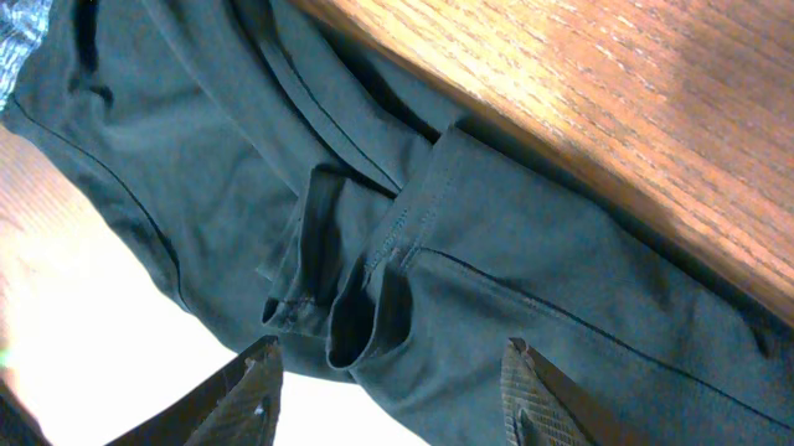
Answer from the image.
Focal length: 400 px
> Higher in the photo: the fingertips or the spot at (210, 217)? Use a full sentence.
In the photo, the spot at (210, 217) appears higher than the fingertips.
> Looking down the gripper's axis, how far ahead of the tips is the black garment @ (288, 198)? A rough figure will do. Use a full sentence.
Along the gripper's pointing direction, the black garment @ (288, 198) lies ahead of the fingertips by 14 cm.
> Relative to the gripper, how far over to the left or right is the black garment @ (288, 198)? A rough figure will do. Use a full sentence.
I need to move sideways to line up with the black garment @ (288, 198), and the move is 6 cm to the left.
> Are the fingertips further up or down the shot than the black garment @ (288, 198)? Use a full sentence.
The fingertips are further down in the shot.
